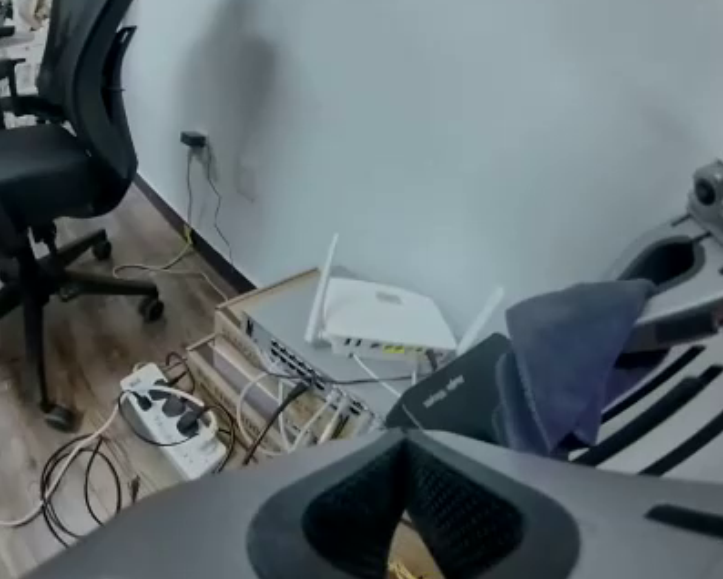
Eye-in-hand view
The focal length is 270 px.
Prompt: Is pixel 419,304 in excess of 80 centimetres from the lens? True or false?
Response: False.

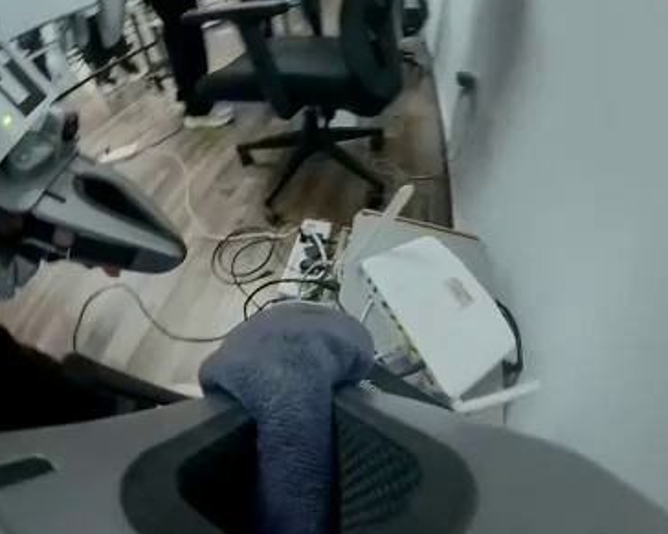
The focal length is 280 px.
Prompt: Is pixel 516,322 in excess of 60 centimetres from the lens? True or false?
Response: False.

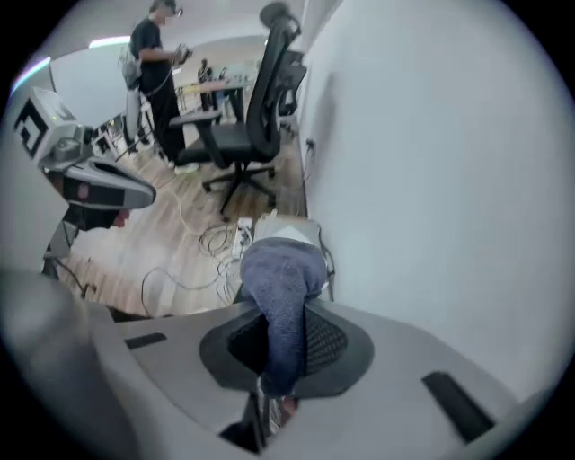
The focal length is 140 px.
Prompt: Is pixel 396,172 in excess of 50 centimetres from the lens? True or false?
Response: False.

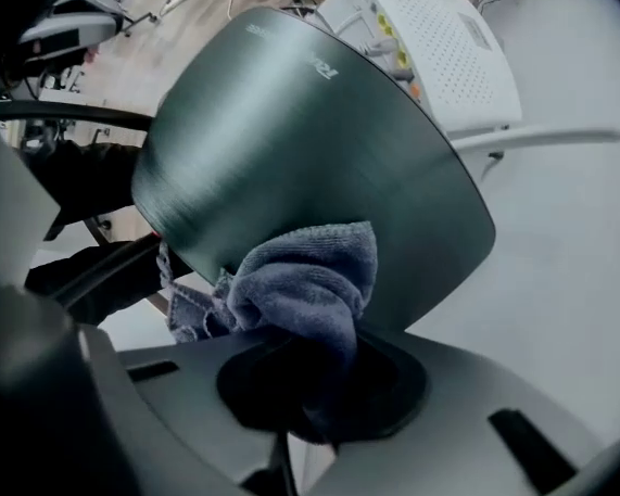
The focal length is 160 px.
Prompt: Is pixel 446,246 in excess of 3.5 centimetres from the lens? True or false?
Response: True.

